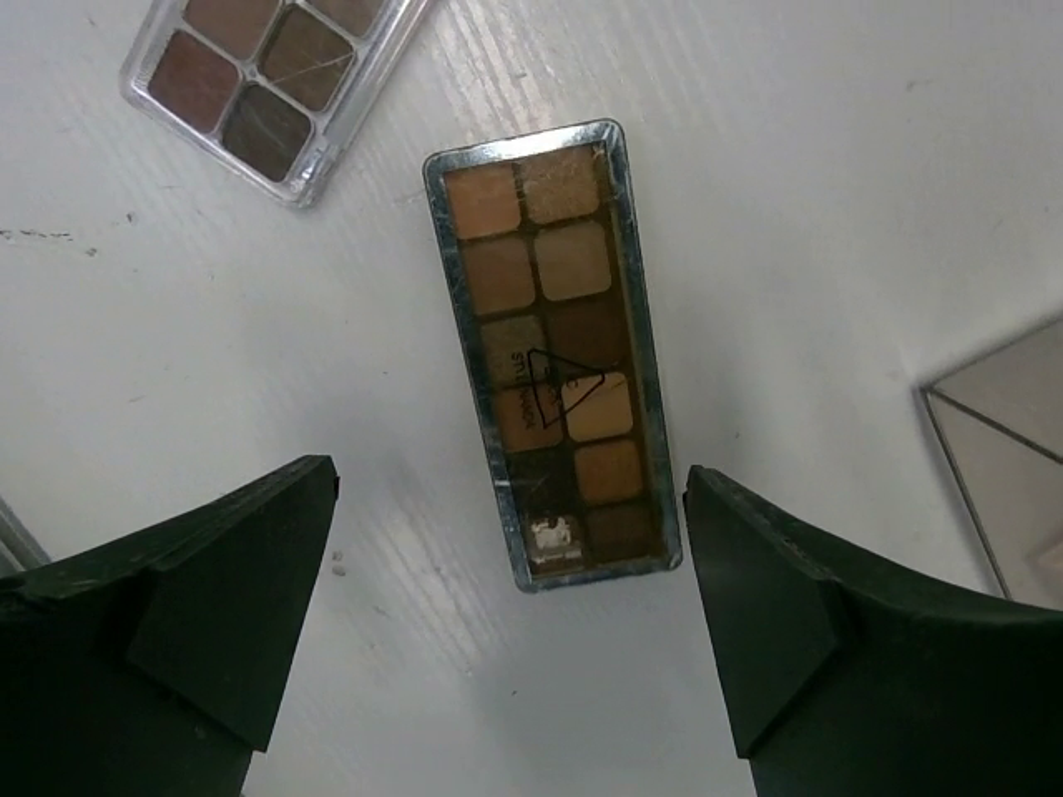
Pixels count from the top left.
**Question:** Would you mind estimating how wide the brown eyeshadow palette at pixel (533, 211) is in cm? Digits only.
**Answer:** 5.2

**Question:** Compute the real length of the brown eyeshadow palette at pixel (533, 211). Measure in cm. Digits only.
**Answer:** 13.0

